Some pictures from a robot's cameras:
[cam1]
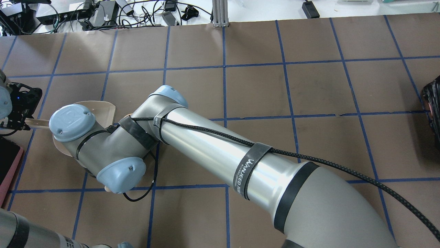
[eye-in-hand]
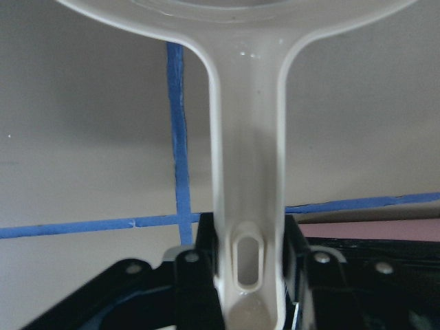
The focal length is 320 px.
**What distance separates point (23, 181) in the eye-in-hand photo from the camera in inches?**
8.5 in.

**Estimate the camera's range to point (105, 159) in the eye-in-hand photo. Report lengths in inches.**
8.5 in.

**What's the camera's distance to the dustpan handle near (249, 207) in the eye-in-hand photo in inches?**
5.9 in.

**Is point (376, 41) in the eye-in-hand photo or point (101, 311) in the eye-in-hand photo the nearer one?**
Point (101, 311) in the eye-in-hand photo.

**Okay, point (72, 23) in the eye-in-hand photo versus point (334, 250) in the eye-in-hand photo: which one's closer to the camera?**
Point (334, 250) in the eye-in-hand photo.

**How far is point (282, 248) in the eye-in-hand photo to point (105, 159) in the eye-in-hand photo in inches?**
5.3 in.

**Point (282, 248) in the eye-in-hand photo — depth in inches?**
5.6 in.

